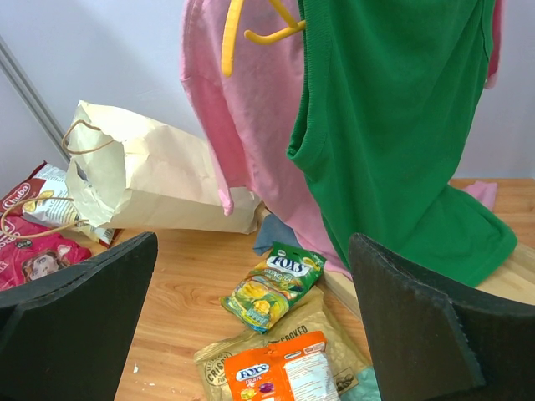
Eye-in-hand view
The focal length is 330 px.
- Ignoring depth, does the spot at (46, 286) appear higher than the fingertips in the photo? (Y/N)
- N
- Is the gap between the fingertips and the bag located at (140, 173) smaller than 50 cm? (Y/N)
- Y
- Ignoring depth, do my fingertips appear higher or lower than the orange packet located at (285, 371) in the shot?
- Higher
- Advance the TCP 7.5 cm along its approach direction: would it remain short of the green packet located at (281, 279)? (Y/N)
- Y
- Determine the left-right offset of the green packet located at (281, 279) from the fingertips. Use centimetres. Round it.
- Right by 3 cm
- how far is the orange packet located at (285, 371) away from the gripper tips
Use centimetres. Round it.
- Roughly 31 cm
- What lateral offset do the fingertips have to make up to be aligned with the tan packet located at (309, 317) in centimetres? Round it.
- Right by 7 cm
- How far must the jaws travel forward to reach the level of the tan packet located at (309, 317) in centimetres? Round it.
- Roughly 9 cm
